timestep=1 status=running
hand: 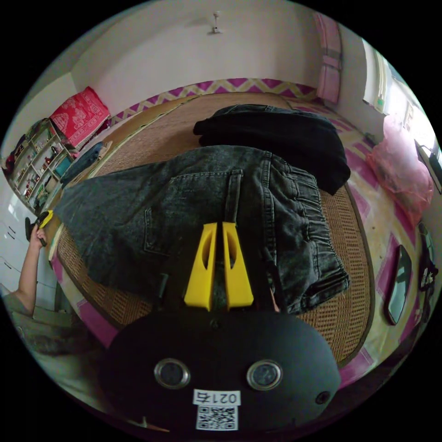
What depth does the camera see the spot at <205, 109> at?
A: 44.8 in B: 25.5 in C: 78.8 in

B

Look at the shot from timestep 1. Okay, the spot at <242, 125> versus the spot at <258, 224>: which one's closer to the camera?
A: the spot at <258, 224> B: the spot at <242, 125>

A

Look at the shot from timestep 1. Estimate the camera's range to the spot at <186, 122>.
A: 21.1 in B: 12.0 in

A

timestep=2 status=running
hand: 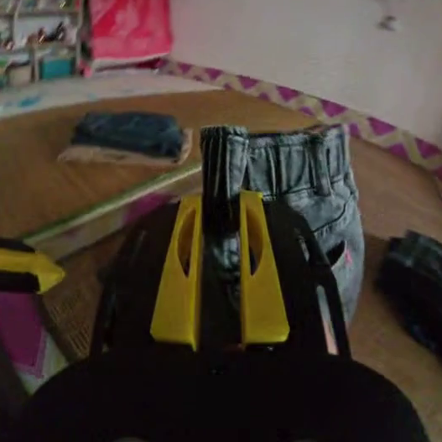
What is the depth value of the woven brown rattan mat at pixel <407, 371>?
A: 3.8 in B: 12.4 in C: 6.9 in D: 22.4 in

B

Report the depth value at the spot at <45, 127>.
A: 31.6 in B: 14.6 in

A

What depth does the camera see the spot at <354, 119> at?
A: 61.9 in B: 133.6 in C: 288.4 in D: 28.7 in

A

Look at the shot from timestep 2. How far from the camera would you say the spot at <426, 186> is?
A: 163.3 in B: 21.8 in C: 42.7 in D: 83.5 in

C

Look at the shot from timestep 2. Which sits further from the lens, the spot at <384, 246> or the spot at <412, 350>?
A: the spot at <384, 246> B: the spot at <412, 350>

A

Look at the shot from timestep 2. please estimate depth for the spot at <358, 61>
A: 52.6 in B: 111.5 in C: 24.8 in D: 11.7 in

A

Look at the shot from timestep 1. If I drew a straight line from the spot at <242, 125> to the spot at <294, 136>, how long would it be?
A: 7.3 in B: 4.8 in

B

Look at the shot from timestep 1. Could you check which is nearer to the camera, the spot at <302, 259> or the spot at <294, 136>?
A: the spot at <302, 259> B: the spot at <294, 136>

A

